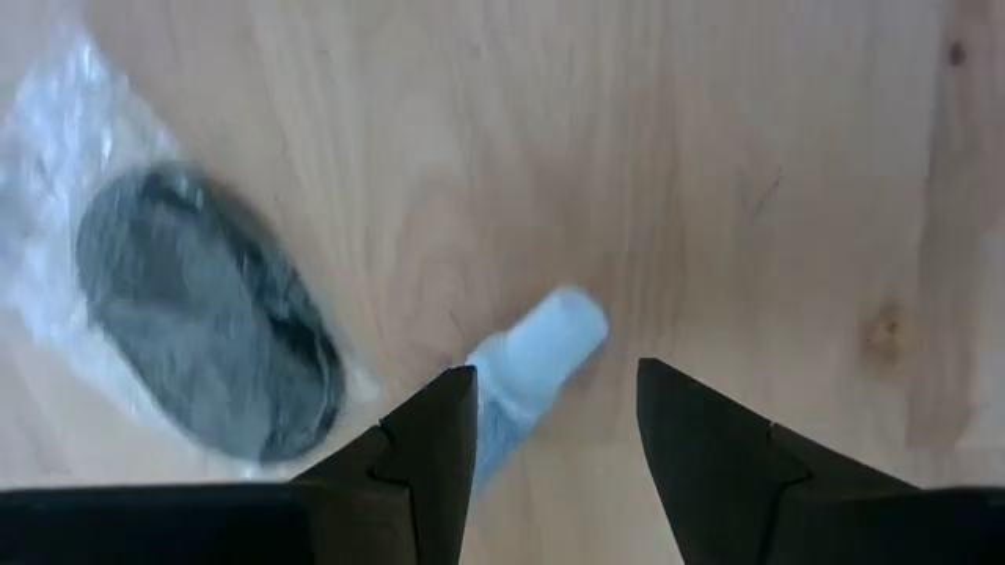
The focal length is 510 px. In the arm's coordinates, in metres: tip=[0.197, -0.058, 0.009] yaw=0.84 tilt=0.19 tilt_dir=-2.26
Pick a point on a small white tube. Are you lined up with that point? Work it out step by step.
Small white tube: at (531, 363)
Spot straight below the gripper: (562, 339)
Error right in the image: about -0.007 m
Error up in the image: about -0.005 m
Image right, in the arm's axes = (cos(yaw), sin(yaw)) = (cos(0.84), sin(0.84)) = (0.667, 0.745)
Image up, in the arm's axes = (-sin(yaw), cos(yaw)) = (-0.745, 0.667)
Move = error right * image right + error up * image up = -0.007 * (0.667, 0.745) + (-0.005) * (-0.745, 0.667) = (-0.001, -0.009) m
New position = tip + move = (0.197, -0.058) + (-0.001, -0.009) = (0.196, -0.067) m
Distance to move = sqrt((-0.001)^2 + (-0.009)^2) = 0.009 m
Lined up (within 0.02 m)? 0.009 < 0.02, so yes
